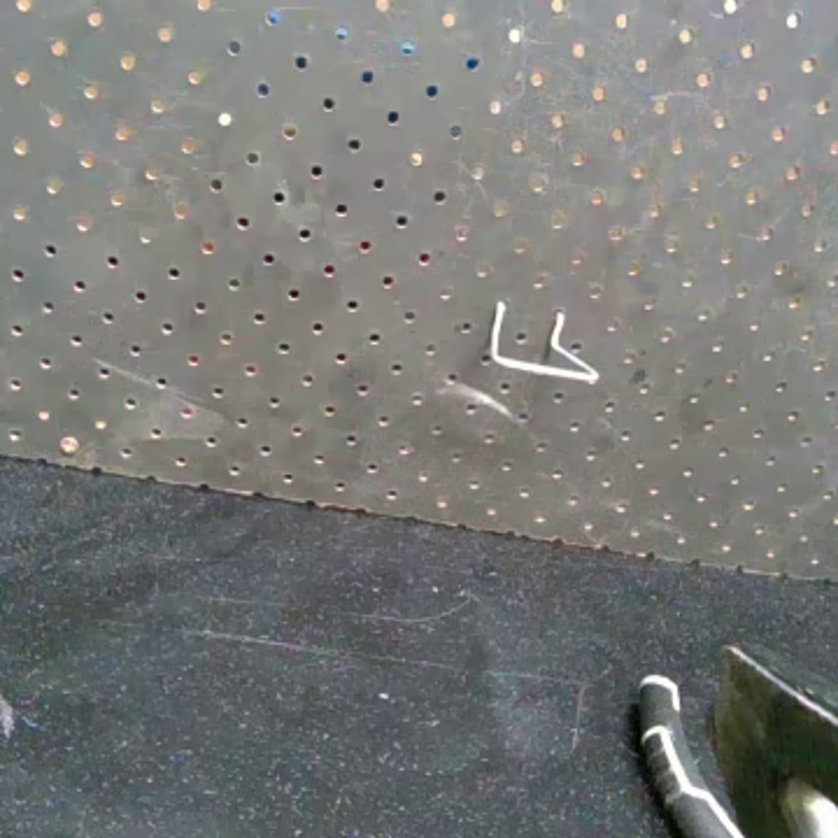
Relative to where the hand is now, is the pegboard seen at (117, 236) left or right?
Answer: left
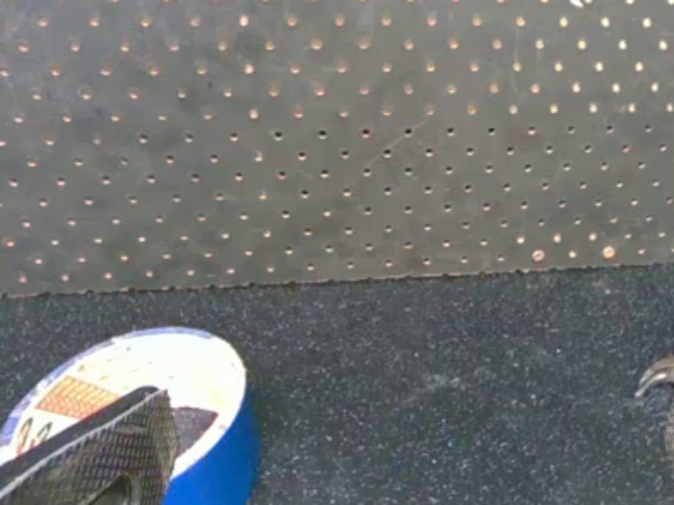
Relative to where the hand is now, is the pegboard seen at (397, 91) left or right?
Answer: left
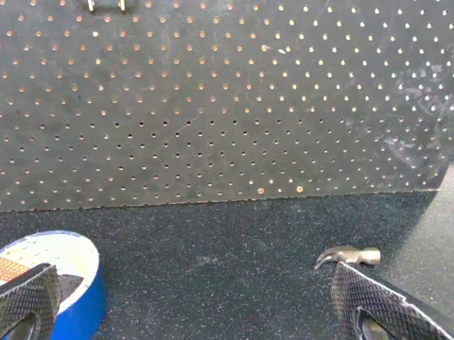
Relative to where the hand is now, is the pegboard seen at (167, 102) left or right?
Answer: left
